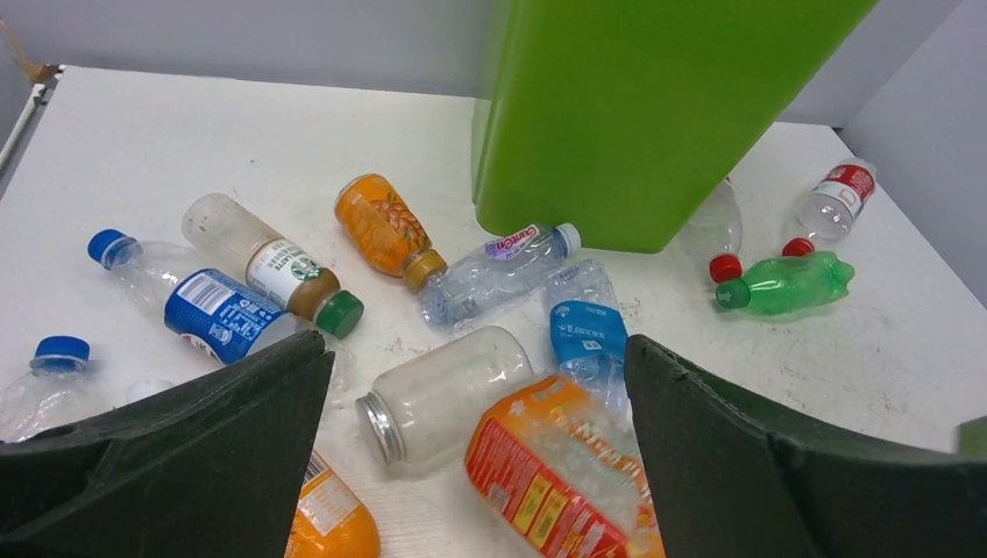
Setting something down next to the white cap at pixel (570, 235) but not between the crushed orange bottle at pixel (385, 229) and the white cap at pixel (570, 235), which side of the white cap at pixel (570, 235) should it go, right or left?
A) left B) right

B

Suppose this picture is shown in a mirrored, selfie-style preview. Does the crushed orange bottle at pixel (385, 229) appear on the left or right side of the white cap at pixel (570, 235)?
A) right B) left

A

